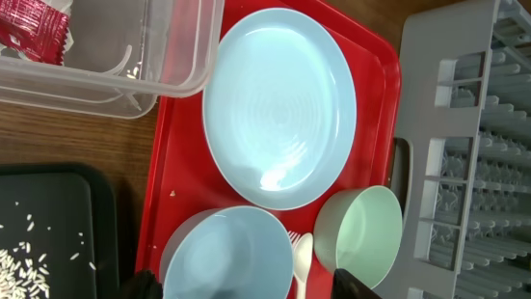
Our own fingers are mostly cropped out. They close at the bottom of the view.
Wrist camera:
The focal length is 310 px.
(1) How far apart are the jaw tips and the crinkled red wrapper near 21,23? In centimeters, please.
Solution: About 16 centimeters
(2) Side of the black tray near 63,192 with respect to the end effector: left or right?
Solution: Left
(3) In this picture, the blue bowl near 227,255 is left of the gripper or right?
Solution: Left
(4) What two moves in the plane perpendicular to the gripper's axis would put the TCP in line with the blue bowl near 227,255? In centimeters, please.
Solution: Left: 2 centimeters; down: 12 centimeters
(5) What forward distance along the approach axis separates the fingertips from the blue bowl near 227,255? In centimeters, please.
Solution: About 16 centimeters
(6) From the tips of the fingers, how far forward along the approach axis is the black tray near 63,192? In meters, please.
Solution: About 0.12 meters
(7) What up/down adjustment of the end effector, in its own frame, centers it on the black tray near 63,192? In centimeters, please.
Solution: Down: 3 centimeters
